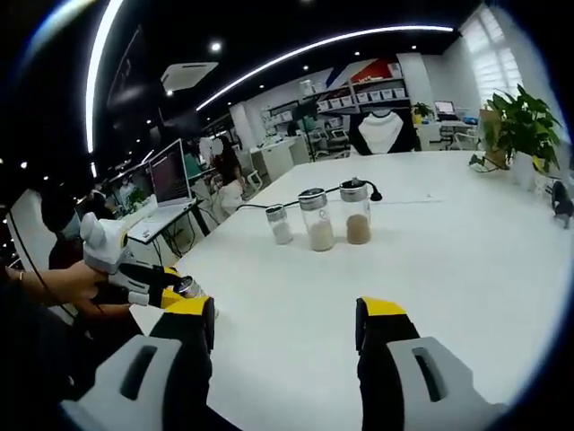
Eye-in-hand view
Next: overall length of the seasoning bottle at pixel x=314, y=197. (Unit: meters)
Around 0.129 meters long.
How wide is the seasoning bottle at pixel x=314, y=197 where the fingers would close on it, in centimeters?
4.9 centimeters or so.
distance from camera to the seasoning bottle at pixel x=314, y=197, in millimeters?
About 340 millimeters.
